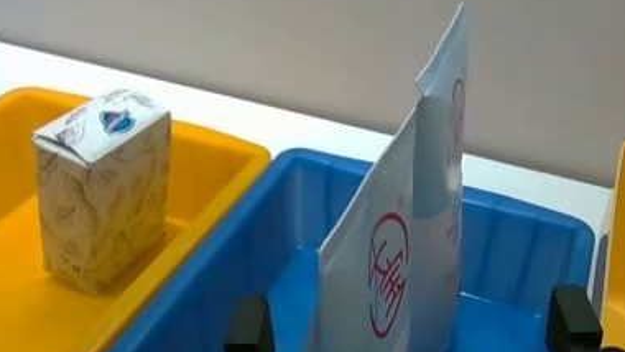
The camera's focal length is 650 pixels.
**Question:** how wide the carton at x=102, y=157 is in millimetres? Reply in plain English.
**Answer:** Roughly 63 mm.

